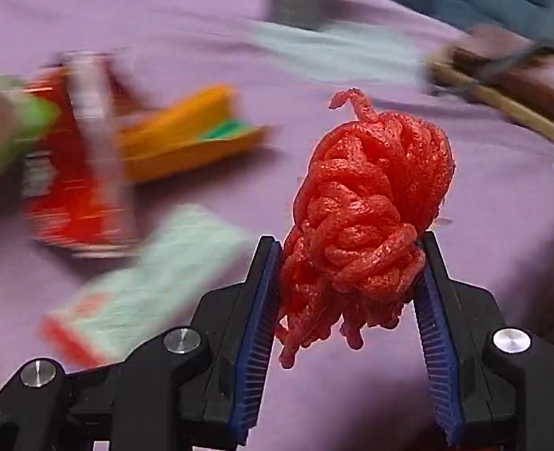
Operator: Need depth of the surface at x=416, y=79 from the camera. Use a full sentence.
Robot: The range from the camera to the surface at x=416, y=79 is 40.5 centimeters.
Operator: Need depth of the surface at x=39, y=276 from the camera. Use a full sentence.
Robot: The range from the camera to the surface at x=39, y=276 is 24.8 centimeters.
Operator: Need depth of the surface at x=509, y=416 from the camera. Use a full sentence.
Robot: The range from the camera to the surface at x=509, y=416 is 6.7 centimeters.
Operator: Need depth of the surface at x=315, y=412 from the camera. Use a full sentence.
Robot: The range from the camera to the surface at x=315, y=412 is 19.8 centimeters.
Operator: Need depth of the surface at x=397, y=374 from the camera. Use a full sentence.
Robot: The range from the camera to the surface at x=397, y=374 is 21.2 centimeters.
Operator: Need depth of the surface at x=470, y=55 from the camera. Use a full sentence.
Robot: The range from the camera to the surface at x=470, y=55 is 35.9 centimeters.
